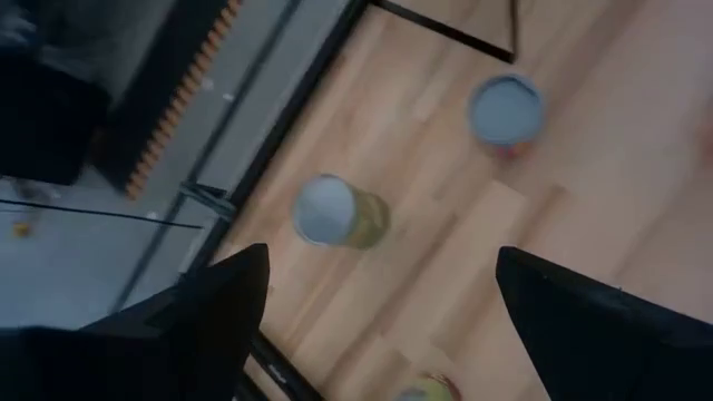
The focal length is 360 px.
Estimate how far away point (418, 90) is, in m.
0.419
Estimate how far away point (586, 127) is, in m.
0.343
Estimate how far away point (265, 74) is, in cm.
165.4
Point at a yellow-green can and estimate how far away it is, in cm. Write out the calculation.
Location: (333, 213)
Endpoints: (327, 244), (355, 186)
Apparent span = sqrt((355 - 327)^2 + (244 - 186)^2) = 64 px
Actual span ≈ 5.9 cm
Distance from the camera = focal length * actual span / apparent span = 360 * 5.9 / 64 = 33.2 cm
